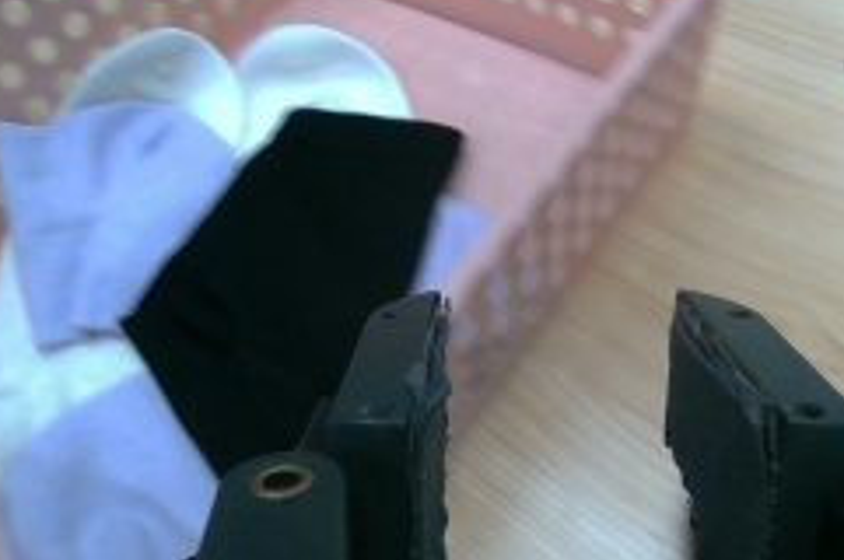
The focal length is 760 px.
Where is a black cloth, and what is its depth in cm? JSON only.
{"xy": [295, 260], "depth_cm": 25.6}
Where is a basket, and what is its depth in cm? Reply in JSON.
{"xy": [537, 33], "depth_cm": 30.9}
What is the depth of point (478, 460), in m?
0.230
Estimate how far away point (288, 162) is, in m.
0.278
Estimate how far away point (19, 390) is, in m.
0.249
